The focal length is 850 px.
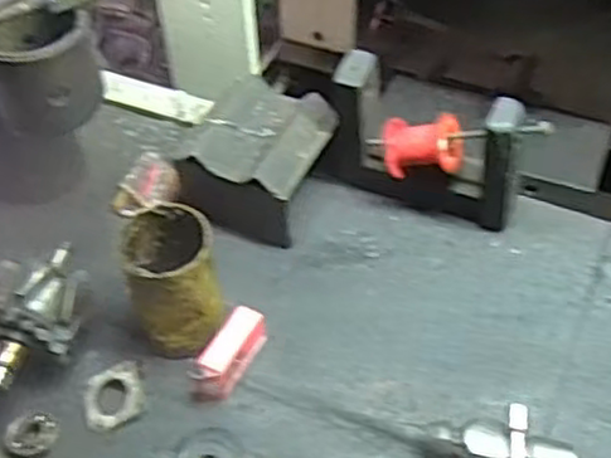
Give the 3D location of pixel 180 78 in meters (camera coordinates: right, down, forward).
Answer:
(-0.159, -0.192, 1.085)

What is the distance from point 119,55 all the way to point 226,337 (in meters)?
1.983

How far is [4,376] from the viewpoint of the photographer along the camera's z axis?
26.27 inches

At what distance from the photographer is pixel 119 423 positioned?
26.83 inches

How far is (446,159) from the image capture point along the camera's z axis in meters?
0.749

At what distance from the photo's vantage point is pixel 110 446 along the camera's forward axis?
0.676 m

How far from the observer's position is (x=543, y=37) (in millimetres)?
2375

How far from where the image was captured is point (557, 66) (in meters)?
2.338

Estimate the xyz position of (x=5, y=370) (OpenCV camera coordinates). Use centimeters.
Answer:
(-23.6, 11.2, 66.9)

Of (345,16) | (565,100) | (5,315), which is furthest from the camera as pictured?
(565,100)

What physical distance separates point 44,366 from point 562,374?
431 mm

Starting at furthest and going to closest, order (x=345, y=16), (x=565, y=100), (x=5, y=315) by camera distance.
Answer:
(x=565, y=100)
(x=345, y=16)
(x=5, y=315)

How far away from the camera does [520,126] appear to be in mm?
693

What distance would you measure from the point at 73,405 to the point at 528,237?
43.1 centimetres

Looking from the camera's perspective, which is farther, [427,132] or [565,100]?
[565,100]

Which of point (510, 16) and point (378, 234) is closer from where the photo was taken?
point (378, 234)

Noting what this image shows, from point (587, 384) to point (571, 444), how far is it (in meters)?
0.062

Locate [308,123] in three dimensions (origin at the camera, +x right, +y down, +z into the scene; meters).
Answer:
(0.002, -0.096, 0.773)

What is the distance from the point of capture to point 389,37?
211.5cm

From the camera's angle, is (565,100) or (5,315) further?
(565,100)

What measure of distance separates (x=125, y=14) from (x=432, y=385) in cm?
203.2

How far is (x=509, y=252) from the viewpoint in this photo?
782 mm

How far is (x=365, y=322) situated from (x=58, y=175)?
0.350 metres
